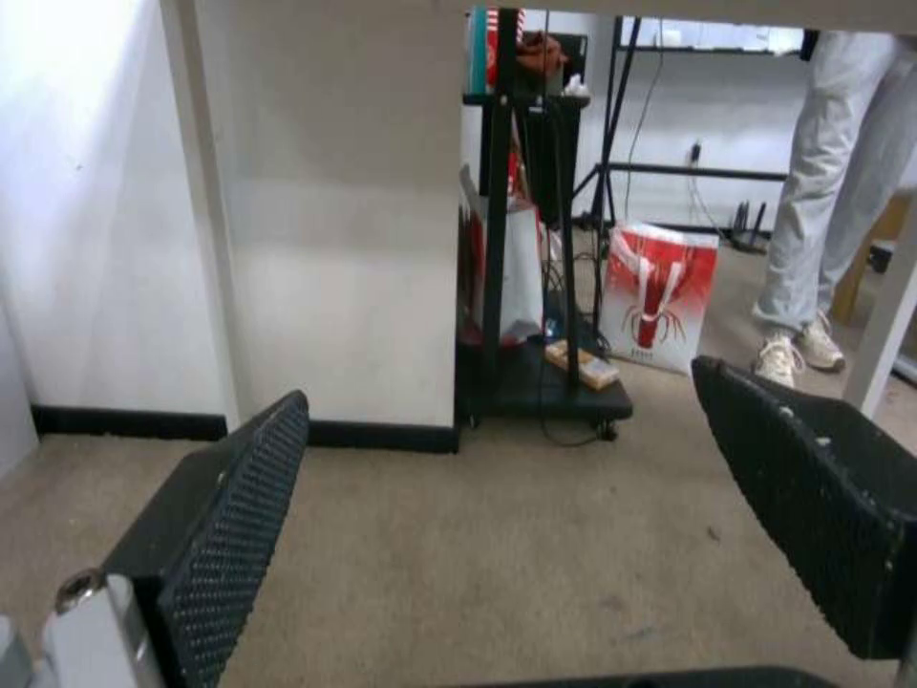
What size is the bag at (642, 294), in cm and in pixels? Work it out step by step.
Actual span: about 28.4 cm
Edge pixels: (604, 288), (705, 305)
Span in pixels = sqrt((705 - 604)^2 + (305 - 288)^2) = 102 px
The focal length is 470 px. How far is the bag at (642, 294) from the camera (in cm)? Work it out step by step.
Distance = focal length * actual span / span in pixels = 470 * 28.4 / 102 = 130.9 cm
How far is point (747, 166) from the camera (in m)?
2.83
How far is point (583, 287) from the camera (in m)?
1.83
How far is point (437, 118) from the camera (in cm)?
82.5
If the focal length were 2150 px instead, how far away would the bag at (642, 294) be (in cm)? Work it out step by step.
Distance = focal length * actual span / span in pixels = 2150 * 28.4 / 102 = 598.6 cm
